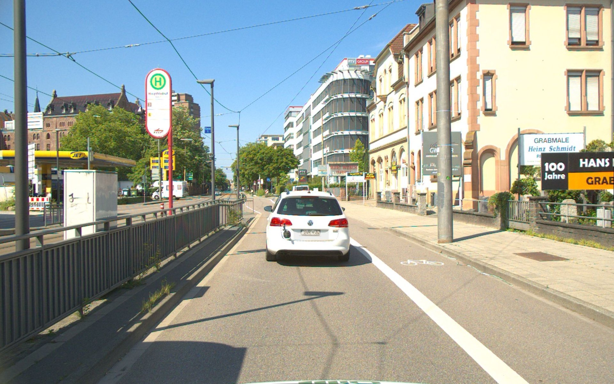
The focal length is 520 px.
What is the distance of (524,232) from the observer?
14.8m

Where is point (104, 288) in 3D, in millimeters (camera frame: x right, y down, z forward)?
(-2500, 1140, 6212)

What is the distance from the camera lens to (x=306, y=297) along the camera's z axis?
7098 millimetres

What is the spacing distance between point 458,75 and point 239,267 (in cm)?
2285

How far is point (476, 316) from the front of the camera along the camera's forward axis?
6.12 metres

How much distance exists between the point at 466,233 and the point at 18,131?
1293cm

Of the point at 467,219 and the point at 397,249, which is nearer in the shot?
the point at 397,249

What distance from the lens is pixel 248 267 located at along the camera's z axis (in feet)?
31.9

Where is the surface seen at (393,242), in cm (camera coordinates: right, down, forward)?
(230, 144, 1467)

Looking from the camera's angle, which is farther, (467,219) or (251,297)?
(467,219)

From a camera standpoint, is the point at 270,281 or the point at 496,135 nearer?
the point at 270,281

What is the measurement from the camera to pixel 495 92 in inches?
1105

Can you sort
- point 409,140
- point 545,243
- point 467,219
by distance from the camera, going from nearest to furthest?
1. point 545,243
2. point 467,219
3. point 409,140

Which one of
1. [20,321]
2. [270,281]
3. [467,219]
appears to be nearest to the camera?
[20,321]

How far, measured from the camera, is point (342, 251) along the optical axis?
9.50m

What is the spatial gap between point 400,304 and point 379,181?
4563 cm

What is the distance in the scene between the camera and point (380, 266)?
9.94m

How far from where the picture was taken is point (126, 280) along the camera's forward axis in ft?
22.8

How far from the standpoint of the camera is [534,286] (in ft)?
26.0

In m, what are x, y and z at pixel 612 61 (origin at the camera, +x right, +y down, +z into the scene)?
(16.69, -6.75, 28.67)

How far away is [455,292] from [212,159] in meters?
10.7

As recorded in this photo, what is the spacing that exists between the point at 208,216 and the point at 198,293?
709 centimetres

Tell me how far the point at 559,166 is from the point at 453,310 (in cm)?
1045
